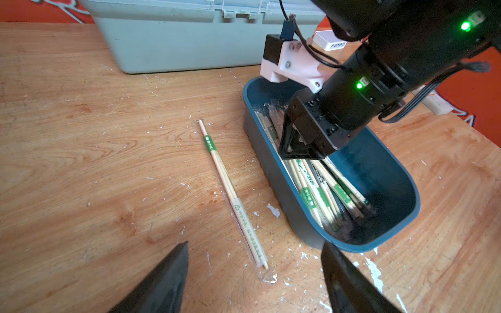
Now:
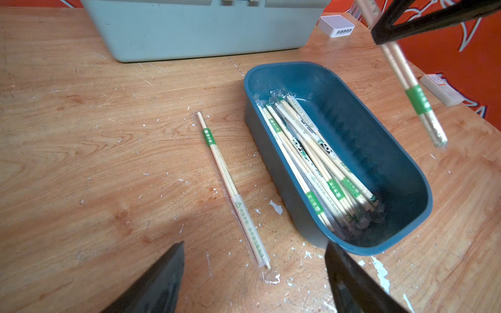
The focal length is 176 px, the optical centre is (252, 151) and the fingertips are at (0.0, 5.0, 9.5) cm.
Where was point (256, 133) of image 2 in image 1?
[255, 140]
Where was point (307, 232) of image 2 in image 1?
[303, 233]
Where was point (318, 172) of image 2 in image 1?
[313, 177]
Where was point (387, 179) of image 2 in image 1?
[379, 183]
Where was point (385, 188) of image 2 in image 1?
[377, 192]
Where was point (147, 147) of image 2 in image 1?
[151, 153]
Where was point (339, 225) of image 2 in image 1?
[333, 225]
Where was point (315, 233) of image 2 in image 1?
[310, 235]
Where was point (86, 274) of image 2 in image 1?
[92, 273]
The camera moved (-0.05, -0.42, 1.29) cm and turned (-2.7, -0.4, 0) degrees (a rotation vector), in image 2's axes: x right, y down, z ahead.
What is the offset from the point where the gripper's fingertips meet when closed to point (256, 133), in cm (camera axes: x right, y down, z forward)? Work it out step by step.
Same point in image 1: (255, 140)
Lens distortion: small
Corrected for the turn = (255, 140) rotated by (2.7, 0.4, 0) degrees = (256, 132)
Disparity in y = 132 - 133 = -1 px, too small to triangulate
Depth: about 23.2 cm
Right of the camera = (x - centre x) * depth / focal length = (256 - 252) * 23.2 / 176 = 0.5 cm
Down from the camera = (y - centre y) * depth / focal length = (133 - 151) * 23.2 / 176 = -2.4 cm
From the fingertips = (right, down, depth) - fingertips = (0.5, -2.4, 23.2) - (0.0, 5.0, 9.5) = (0.5, -7.4, 13.7) cm
Between the fingers? no
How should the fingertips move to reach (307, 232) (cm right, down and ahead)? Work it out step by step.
Same point in image 1: (303, 233)
Lens distortion: small
Corrected for the turn = (303, 233) rotated by (2.7, 0.4, 0) degrees = (303, 223)
Disparity in y = 223 - 232 = -9 px, too small to triangulate
Depth: about 17.9 cm
Right of the camera: about 5.6 cm
Down from the camera: about 7.7 cm
From the fingertips = (right, down, depth) - fingertips = (5.6, 7.7, 17.9) - (0.0, 5.0, 9.5) = (5.6, 2.7, 8.4) cm
Between the fingers? no
